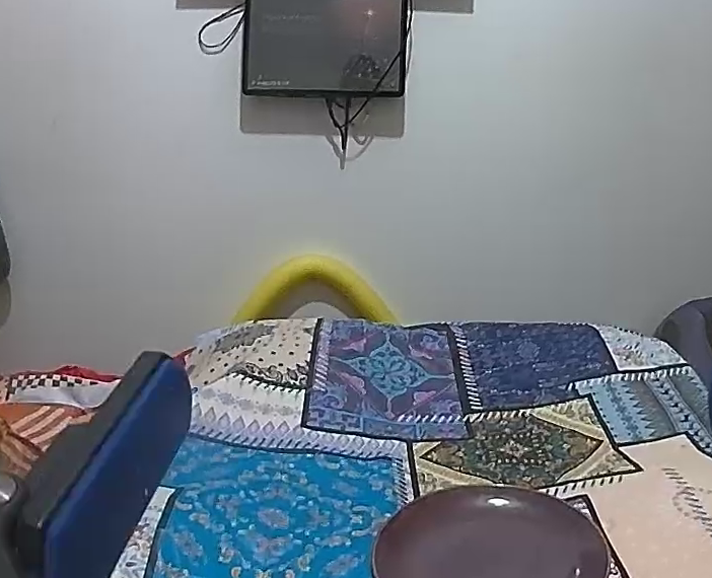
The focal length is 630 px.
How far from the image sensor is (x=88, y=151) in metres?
1.529

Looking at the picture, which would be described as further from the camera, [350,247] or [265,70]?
[350,247]

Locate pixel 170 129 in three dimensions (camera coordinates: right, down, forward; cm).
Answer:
(-48.6, -39.2, 152.4)

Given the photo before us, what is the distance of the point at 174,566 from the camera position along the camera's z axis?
18.67 inches

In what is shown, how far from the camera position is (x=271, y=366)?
2.660 feet

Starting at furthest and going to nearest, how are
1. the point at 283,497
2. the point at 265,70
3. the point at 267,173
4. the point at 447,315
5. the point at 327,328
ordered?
the point at 447,315, the point at 267,173, the point at 265,70, the point at 327,328, the point at 283,497

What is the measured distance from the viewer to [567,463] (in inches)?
26.33

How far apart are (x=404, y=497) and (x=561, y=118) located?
125.0cm

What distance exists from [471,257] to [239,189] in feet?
2.086

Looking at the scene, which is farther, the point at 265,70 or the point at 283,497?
the point at 265,70

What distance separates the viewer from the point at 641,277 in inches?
66.90

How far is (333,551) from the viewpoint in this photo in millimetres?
518

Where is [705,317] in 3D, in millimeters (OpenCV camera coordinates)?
(960, 111, 1547)

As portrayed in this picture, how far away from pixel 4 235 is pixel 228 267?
0.657 meters

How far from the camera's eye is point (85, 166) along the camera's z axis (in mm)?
1540

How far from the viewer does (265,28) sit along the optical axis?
1.389 meters

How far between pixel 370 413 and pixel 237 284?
0.948 metres

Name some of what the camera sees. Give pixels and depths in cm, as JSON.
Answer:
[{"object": "patchwork cloth", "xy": [287, 499], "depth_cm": 59.6}, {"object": "bare purple plate", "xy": [490, 551], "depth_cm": 51.5}]
